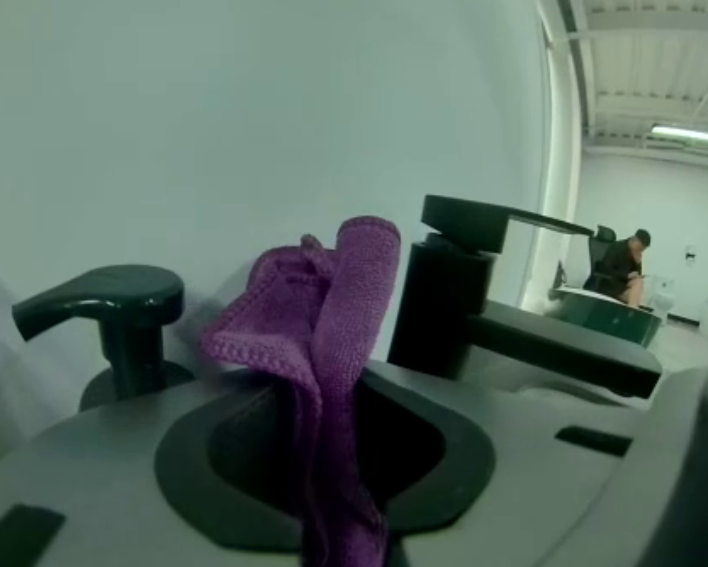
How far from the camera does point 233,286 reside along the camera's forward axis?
0.121 m

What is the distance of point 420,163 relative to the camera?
198mm

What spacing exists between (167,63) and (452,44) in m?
0.264

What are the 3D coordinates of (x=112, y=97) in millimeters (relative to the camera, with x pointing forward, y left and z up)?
(53, 89, 67)

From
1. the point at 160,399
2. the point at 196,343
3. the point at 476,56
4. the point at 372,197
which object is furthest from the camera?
the point at 476,56

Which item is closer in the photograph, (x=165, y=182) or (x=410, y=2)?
(x=165, y=182)

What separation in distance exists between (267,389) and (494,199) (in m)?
0.384

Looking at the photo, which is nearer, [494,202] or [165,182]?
[165,182]

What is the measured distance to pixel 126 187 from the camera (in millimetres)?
71

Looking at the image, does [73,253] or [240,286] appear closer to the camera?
[73,253]

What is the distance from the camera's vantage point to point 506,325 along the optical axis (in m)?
0.139

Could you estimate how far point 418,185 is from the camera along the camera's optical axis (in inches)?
8.06

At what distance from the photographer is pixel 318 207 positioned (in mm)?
142

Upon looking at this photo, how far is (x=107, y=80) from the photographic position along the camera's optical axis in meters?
0.049

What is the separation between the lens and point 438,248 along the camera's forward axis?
5.32 inches

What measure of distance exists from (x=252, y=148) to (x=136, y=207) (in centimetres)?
5.9

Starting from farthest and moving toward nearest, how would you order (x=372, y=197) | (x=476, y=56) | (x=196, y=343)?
1. (x=476, y=56)
2. (x=372, y=197)
3. (x=196, y=343)

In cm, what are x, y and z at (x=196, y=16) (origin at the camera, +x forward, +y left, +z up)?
(5.8, 6.3, 11.2)

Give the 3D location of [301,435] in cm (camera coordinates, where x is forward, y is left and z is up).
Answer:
(9.5, 1.8, -6.0)

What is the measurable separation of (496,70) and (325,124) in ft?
1.100

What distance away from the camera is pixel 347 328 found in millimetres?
91

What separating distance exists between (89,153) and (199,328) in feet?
0.310

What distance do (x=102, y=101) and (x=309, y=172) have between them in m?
0.104
